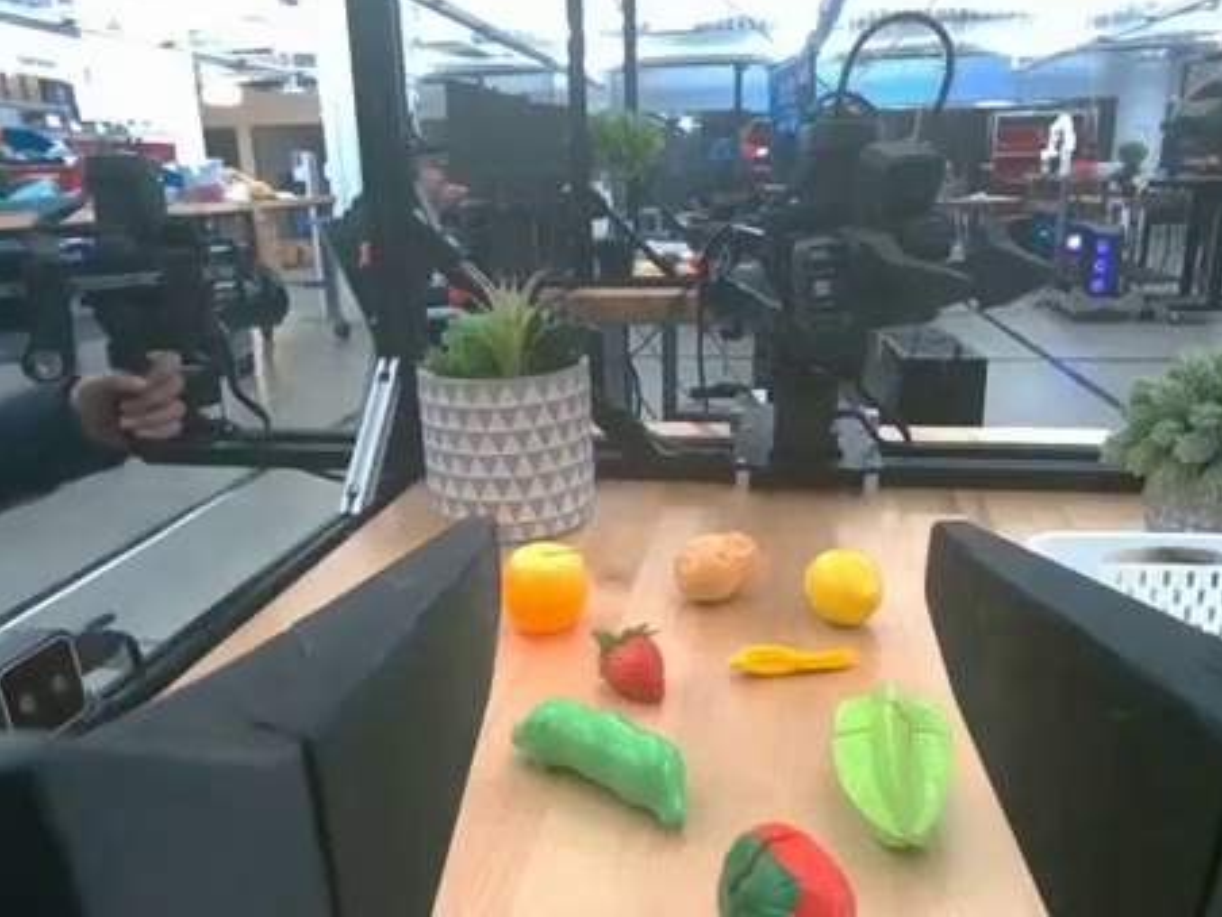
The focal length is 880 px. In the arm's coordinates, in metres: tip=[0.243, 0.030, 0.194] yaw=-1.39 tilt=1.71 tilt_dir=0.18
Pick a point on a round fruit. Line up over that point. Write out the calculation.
Round fruit: pixel (844, 580)
Spot straight below the gripper: below the image
Gap right in the image ≈ 0.104 m
Gap up in the image ≈ 0.375 m
Image right, in the arm's axes = (cos(yaw), sin(yaw)) = (cos(-1.39), sin(-1.39)) = (0.180, -0.984)
Image up, in the arm's axes = (-sin(yaw), cos(yaw)) = (0.984, 0.180)
Move = gap right × image right + gap up × image up = 0.104 × (0.180, -0.984) + 0.375 × (0.984, 0.180) = (0.388, -0.035) m
New position = tip + move = (0.243, 0.030) + (0.388, -0.035) = (0.631, -0.005) m
Length of the move = √(0.388² + (-0.035)²) = 0.390 m
Lined up before the move (within 0.02 m)? 0.390 ≥ 0.02, so no
